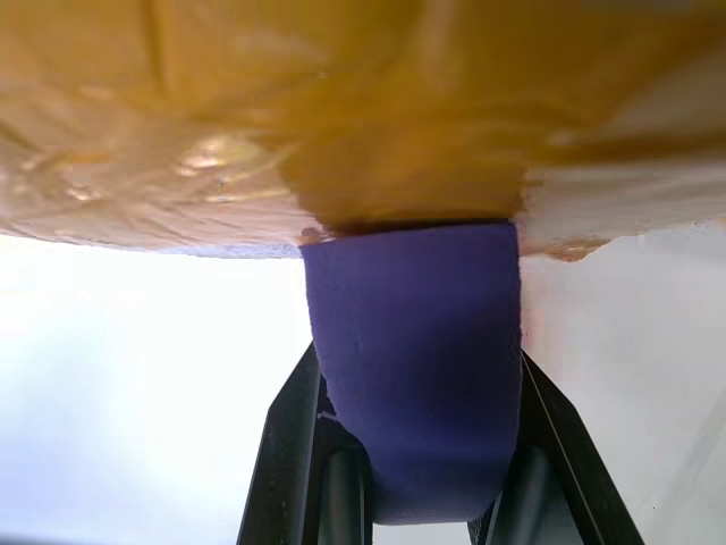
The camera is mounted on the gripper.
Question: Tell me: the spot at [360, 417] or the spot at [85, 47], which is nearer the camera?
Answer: The spot at [85, 47], by the look of it.

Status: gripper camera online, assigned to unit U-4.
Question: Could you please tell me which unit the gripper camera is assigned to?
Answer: The gripper camera is assigned to unit U-4.

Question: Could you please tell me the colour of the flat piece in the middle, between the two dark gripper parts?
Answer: Purple or dark violet

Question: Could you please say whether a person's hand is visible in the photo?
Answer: No, there is no person's hand visible.

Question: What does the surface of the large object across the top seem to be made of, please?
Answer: It seems to be covered in a shiny, wrinkled plastic film or tape.

